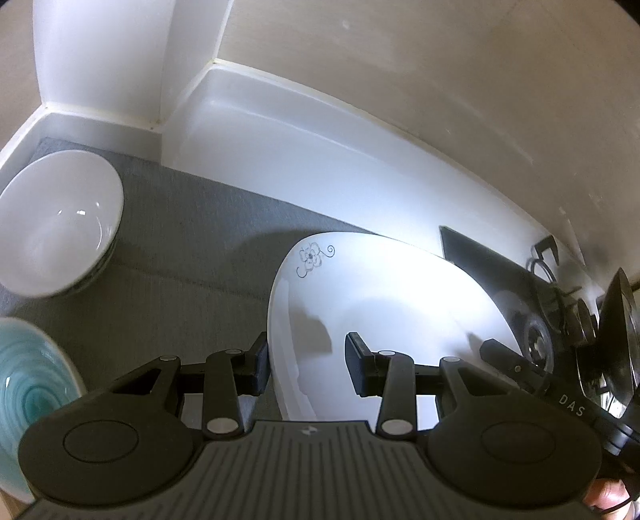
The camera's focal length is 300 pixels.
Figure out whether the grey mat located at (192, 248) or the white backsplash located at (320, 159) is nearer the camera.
The grey mat, it seems.

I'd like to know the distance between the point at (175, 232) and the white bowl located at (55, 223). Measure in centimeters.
roughly 11.7 centimeters

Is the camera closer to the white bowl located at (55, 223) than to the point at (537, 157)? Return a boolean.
True

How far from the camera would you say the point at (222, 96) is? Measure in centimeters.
Approximately 31.7 centimeters.

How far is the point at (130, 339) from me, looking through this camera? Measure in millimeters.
Maybe 204 millimeters.

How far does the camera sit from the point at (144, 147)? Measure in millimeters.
Approximately 261 millimeters.

